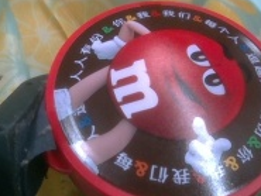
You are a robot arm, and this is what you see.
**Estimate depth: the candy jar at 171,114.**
Close to 76 millimeters.

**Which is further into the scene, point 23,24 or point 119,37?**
point 23,24

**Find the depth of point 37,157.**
Approximately 78 millimeters.

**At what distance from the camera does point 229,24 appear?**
Around 92 millimeters.

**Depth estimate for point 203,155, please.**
72 millimeters.

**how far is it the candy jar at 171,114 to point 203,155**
I get 12 millimeters.

